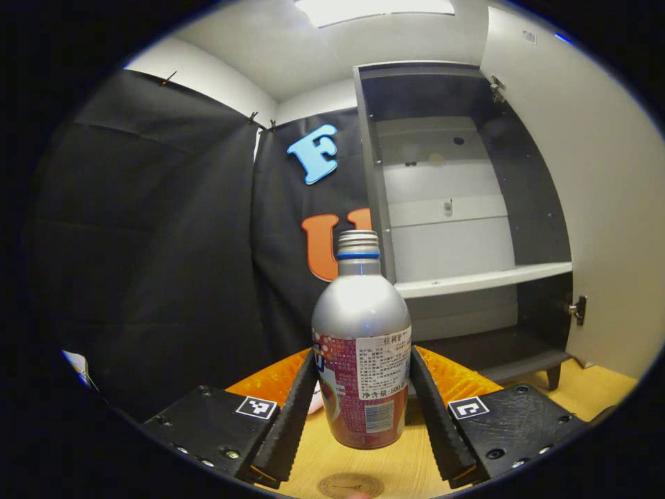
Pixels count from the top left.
the surface at (327, 95) camera range: 1.437m
the surface at (421, 251) depth: 0.512m
lens-to-surface at (282, 295) distance: 0.810m
distance camera to the surface at (276, 339): 0.812m
the surface at (306, 224) distance from viewpoint: 0.826m
